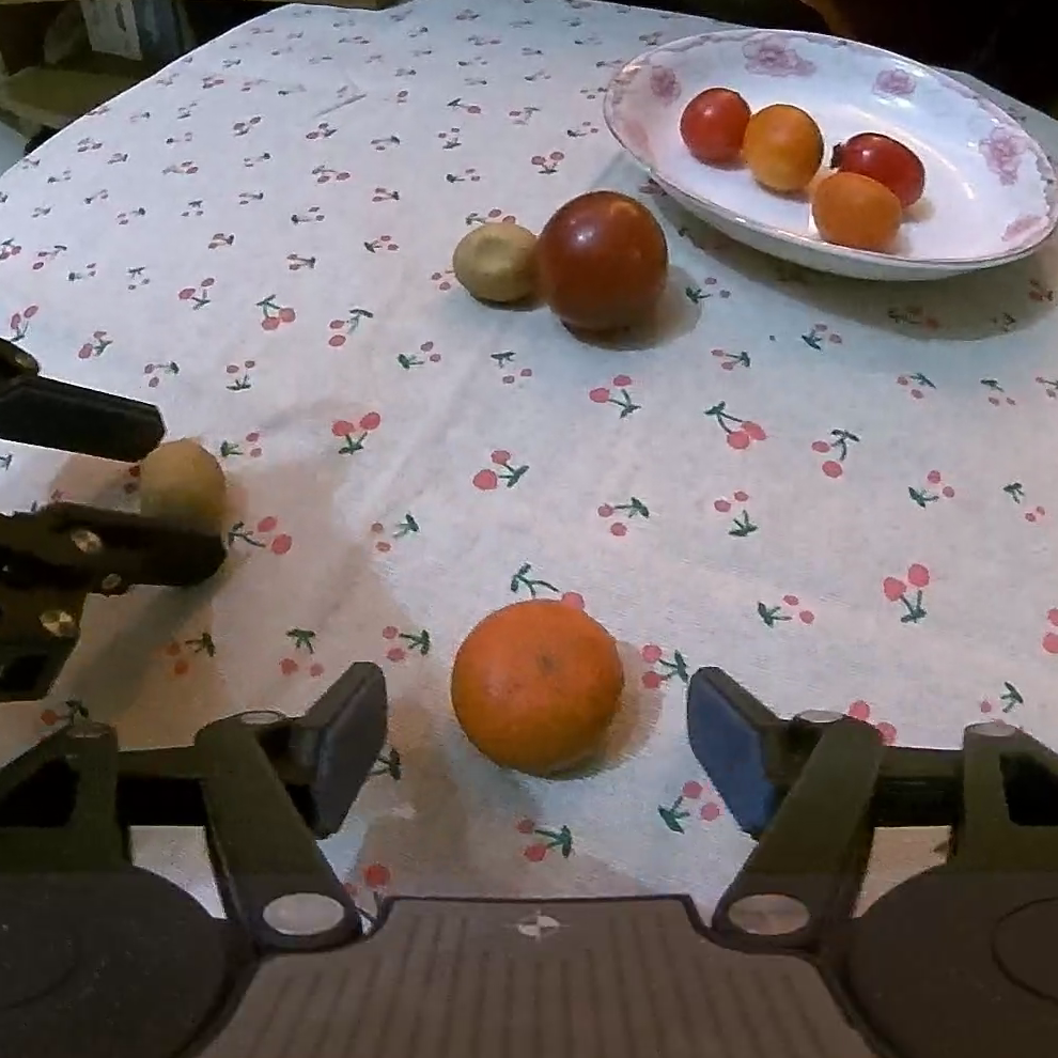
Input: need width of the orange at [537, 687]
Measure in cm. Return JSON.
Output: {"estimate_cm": 3.1}
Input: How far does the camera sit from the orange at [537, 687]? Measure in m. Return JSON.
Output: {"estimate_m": 0.133}
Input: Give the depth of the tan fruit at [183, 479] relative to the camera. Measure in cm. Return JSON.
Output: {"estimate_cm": 19.0}
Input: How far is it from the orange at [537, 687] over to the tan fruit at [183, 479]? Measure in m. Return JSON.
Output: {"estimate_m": 0.114}
